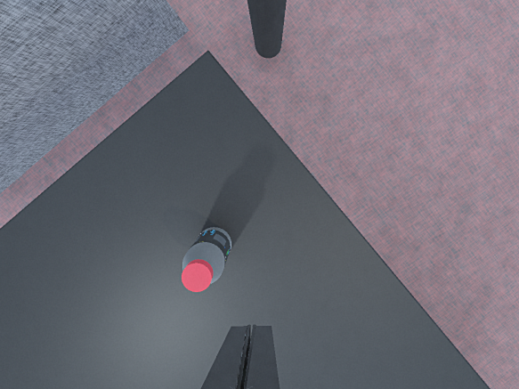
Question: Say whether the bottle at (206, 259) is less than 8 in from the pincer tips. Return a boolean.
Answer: false

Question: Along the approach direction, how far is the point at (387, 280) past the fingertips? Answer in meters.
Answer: approximately 0.393 m

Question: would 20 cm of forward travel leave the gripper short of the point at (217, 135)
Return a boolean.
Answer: true

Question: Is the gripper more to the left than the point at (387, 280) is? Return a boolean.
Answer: true

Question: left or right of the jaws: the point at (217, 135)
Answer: left

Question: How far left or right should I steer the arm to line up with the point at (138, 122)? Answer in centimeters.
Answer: 17.5 cm left

